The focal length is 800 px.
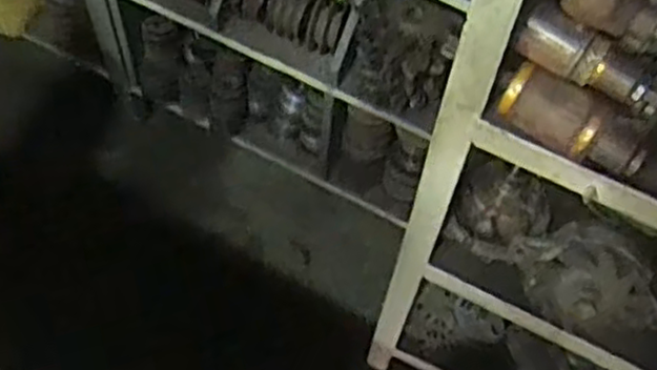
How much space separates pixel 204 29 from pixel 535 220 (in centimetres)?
61.3

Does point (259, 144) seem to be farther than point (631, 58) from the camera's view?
Yes

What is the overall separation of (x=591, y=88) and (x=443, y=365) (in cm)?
74.8

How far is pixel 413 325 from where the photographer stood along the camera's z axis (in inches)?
50.49

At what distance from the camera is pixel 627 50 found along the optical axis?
0.72m

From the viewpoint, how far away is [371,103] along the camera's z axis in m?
1.18

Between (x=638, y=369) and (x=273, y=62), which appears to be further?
(x=273, y=62)

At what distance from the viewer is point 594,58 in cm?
69.1

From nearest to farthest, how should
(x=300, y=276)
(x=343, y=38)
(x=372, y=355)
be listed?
(x=343, y=38) → (x=372, y=355) → (x=300, y=276)

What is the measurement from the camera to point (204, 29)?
1.28 meters

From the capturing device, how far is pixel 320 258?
1.59 m

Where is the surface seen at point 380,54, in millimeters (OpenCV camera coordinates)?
(70, -177, 1079)

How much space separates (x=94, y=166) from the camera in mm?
1736

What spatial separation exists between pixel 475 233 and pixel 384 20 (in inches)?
12.34

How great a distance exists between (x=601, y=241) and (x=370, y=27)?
41.3cm

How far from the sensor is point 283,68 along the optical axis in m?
1.25

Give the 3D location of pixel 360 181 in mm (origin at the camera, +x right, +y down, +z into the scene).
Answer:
(56, -6, 1410)

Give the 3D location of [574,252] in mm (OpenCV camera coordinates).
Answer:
(290, 80, 938)

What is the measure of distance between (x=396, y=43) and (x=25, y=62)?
960mm

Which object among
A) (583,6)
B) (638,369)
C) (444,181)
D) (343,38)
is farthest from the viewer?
(343,38)

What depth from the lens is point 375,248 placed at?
4.981ft

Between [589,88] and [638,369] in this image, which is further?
[638,369]

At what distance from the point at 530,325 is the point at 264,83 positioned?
0.65 meters
